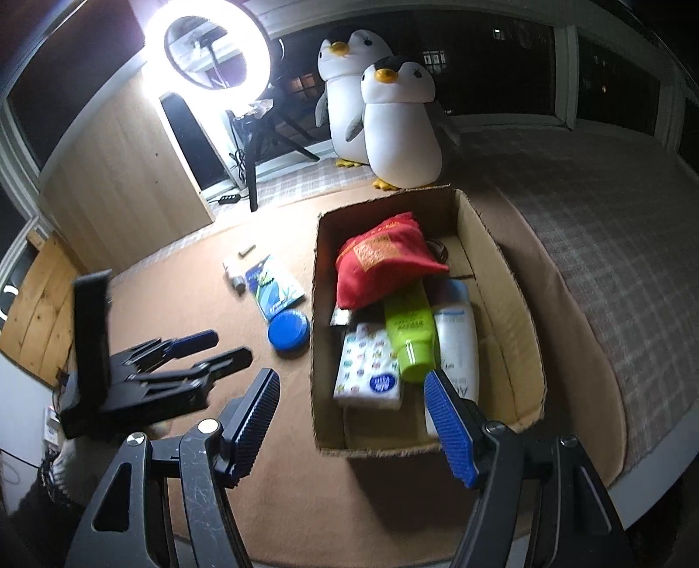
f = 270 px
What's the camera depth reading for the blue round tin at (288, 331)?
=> 0.294 metres from the camera.
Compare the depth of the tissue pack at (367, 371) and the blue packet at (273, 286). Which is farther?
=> That would be the blue packet.
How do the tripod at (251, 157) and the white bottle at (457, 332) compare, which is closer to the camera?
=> It's the white bottle.
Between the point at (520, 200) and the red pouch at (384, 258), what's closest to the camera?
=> Should be the red pouch at (384, 258).
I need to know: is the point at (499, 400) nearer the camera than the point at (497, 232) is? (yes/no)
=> Yes
